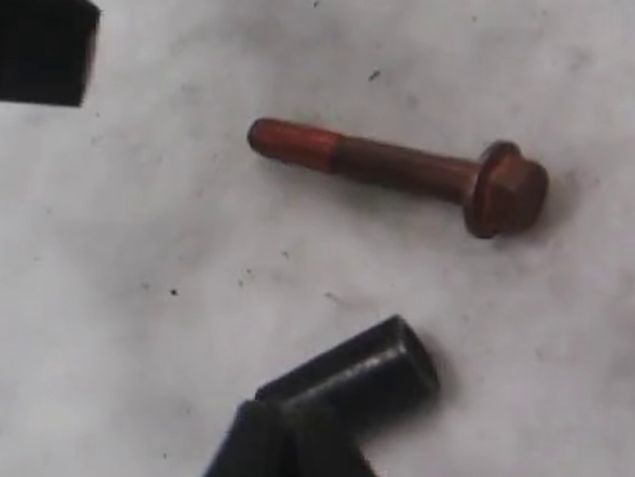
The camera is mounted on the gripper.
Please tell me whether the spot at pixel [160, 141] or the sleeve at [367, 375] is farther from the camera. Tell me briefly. Looks like the spot at pixel [160, 141].
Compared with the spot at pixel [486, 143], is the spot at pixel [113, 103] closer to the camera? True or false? false
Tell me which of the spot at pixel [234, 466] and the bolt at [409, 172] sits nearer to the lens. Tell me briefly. The spot at pixel [234, 466] is closest.
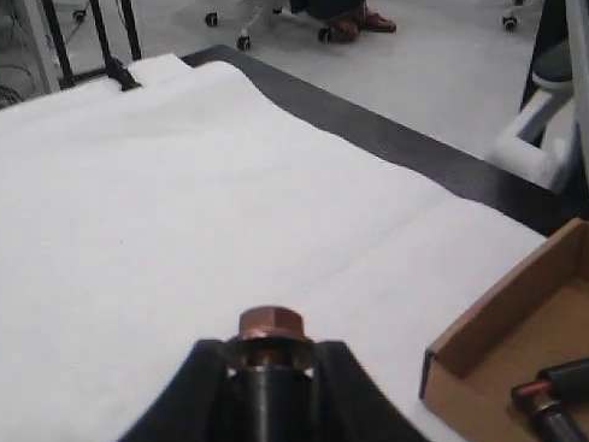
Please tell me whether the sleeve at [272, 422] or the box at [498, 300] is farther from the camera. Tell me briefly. Looks like the box.
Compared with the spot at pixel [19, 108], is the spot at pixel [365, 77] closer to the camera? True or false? false
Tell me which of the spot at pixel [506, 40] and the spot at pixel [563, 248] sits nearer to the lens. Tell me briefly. The spot at pixel [563, 248] is closest.
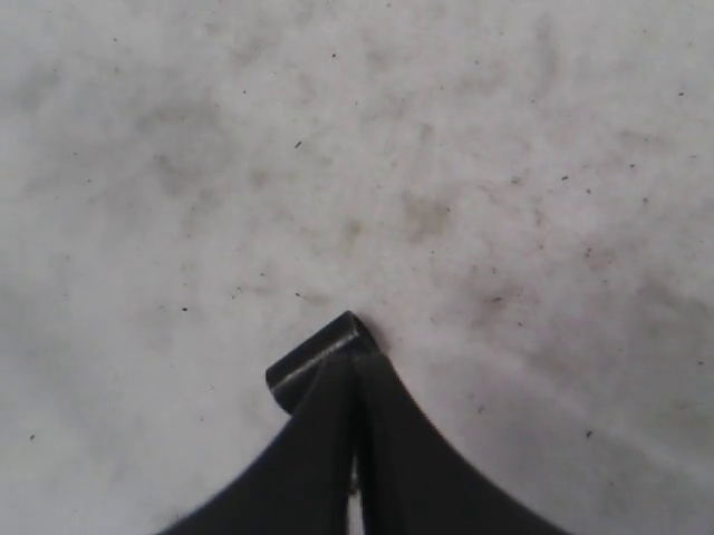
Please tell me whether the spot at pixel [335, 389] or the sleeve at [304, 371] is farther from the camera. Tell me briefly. Looks like the sleeve at [304, 371].
